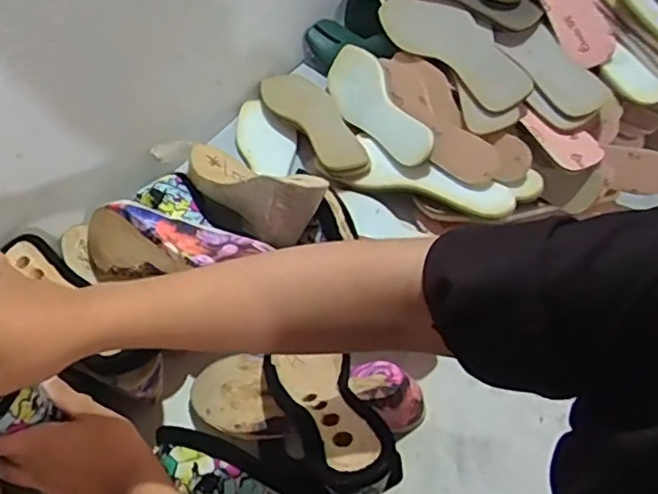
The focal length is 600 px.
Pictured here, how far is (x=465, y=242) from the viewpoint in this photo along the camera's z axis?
0.349 meters

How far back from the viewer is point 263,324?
365mm

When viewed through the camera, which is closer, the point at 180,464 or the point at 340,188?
the point at 180,464

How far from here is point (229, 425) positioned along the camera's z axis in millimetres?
585

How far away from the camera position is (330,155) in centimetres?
74.5

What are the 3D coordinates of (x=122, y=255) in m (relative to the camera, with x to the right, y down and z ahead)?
(-0.230, 0.010, 0.640)

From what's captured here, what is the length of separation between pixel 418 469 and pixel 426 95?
0.432 metres

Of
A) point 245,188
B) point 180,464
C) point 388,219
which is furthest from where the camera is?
point 388,219

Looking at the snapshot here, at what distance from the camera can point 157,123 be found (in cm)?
75.2

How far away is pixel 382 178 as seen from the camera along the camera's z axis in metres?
0.738

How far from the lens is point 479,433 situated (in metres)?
0.621

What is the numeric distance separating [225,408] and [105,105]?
1.185 ft

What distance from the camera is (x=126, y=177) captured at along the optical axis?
741 mm

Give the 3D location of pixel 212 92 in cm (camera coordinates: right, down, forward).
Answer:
(-16.1, -21.3, 80.0)

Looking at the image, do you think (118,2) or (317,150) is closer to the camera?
(118,2)

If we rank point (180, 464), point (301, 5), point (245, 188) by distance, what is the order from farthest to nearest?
point (301, 5) > point (245, 188) > point (180, 464)

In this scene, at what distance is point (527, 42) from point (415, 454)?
0.487 metres

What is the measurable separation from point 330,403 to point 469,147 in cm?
36.2

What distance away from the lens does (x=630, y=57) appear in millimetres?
739

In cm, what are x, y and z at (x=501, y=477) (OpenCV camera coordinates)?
(15.9, 21.6, 59.6)

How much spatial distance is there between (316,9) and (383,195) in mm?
354

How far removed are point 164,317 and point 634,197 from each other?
0.612m

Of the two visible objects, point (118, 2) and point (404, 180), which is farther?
point (404, 180)
